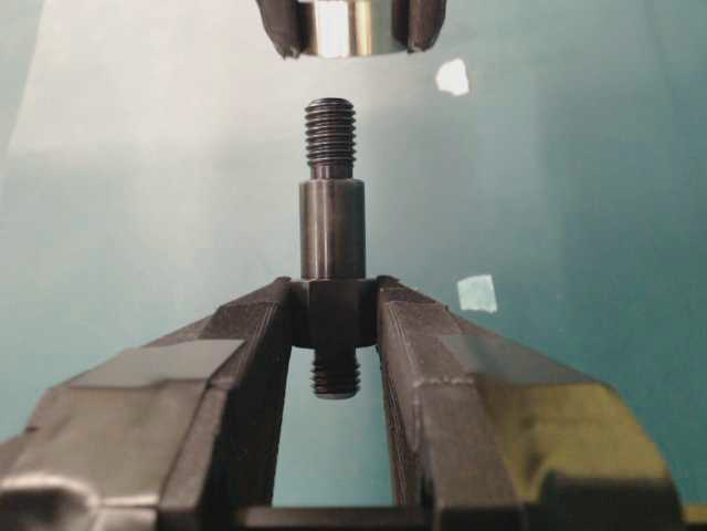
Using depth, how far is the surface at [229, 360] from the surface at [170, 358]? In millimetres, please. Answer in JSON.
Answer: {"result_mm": 7}
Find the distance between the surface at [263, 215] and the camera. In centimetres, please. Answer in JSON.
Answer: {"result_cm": 25.7}
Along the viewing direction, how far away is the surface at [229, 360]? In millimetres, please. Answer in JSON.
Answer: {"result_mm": 93}
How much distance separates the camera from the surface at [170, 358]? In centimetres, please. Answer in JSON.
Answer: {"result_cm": 9.1}
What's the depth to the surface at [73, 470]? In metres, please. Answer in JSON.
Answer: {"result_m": 0.066}
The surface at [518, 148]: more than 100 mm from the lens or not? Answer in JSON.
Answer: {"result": true}
